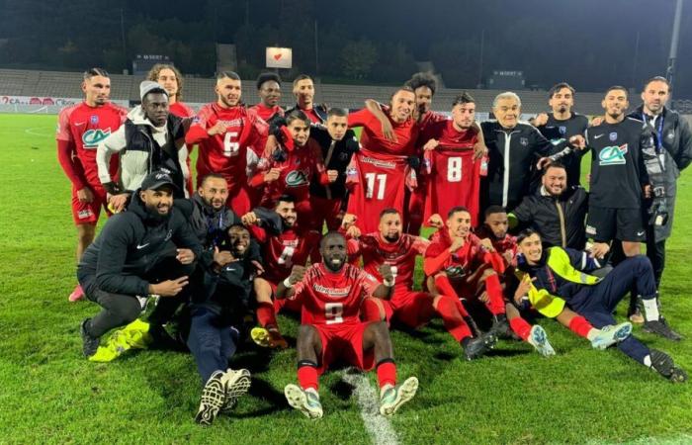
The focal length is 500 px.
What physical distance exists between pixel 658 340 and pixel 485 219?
71.7 inches

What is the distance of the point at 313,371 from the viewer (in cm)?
326

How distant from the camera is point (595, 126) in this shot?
16.8ft

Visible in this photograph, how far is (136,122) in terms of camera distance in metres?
4.36

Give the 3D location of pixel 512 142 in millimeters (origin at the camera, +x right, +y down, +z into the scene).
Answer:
(1728, -825, 5223)

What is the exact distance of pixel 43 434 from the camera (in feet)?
9.45

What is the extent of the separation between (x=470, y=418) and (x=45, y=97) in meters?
44.4

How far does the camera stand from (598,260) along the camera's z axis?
15.9 ft

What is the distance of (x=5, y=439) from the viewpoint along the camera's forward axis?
2.85m

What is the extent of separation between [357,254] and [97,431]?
2.42 meters

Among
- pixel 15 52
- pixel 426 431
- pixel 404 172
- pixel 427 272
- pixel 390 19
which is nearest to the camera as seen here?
pixel 426 431

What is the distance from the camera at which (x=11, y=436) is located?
2869mm

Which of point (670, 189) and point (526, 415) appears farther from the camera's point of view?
point (670, 189)

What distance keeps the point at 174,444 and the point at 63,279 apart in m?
3.68

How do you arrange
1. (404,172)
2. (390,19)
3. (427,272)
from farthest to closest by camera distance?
(390,19) > (404,172) > (427,272)

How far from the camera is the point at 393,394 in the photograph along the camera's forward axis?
10.0 ft

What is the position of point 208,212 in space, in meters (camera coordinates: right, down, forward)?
(-1.20, -0.09, 4.39)

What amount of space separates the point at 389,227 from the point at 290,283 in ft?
3.68

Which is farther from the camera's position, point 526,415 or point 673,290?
point 673,290

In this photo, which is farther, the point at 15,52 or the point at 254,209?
the point at 15,52

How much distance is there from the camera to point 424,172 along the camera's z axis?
17.5 feet

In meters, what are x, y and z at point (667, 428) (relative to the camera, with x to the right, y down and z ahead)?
(1.91, 1.23, 2.99)

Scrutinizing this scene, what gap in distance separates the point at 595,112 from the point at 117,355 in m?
49.9
